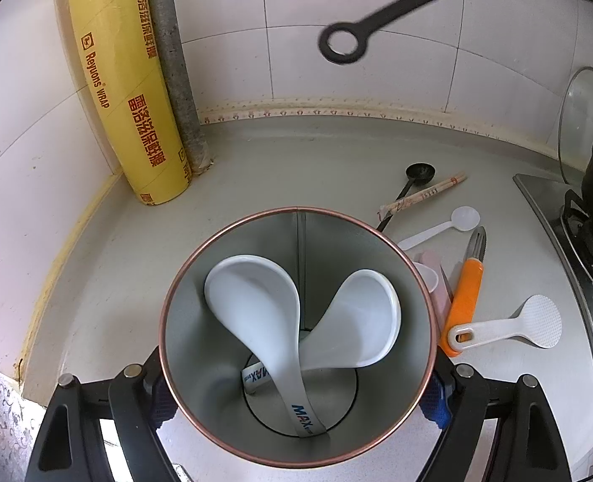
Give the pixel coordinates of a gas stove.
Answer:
(591, 232)

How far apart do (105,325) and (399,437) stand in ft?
0.973

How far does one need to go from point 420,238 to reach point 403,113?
0.786 feet

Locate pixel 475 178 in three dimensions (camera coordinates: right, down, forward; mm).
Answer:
(295, -105, 344)

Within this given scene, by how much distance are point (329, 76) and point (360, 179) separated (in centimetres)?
18.0

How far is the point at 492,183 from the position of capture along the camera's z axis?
0.340 metres

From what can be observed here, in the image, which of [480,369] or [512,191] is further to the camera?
[512,191]

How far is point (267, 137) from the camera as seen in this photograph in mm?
416

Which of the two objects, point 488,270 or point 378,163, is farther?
point 378,163

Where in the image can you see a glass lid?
(587,118)

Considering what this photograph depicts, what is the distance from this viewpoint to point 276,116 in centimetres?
39.2

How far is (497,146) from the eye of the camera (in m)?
0.372

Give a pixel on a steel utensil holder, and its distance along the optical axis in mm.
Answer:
(196,316), 98 mm

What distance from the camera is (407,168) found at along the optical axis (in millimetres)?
332

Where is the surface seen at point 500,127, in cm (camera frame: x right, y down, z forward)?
(40.5, -22.9, 35.7)

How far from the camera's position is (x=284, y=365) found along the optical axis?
0.100m

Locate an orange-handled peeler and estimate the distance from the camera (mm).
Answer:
(465, 290), 203 mm

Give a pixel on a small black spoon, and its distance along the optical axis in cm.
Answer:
(421,172), 32.3 cm

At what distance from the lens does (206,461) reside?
13.7cm

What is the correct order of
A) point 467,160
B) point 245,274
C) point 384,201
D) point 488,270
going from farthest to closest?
1. point 467,160
2. point 384,201
3. point 488,270
4. point 245,274

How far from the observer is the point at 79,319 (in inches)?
8.20

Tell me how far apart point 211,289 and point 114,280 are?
23.1 centimetres

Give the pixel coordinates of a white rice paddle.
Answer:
[537, 324]
